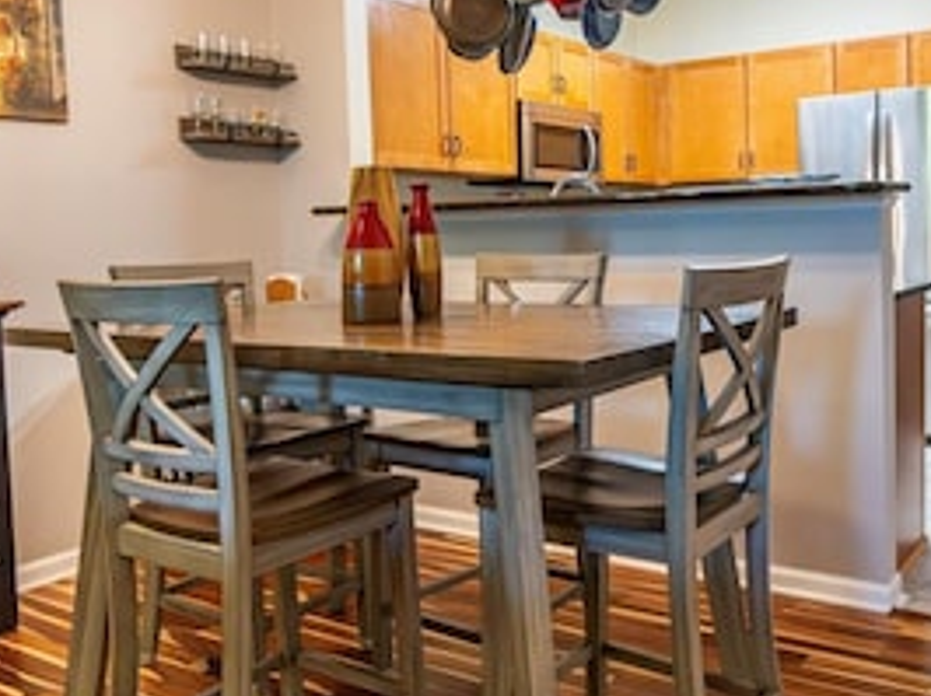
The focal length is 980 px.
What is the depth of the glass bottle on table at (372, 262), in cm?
196.8
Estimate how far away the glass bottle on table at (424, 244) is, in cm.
207.4
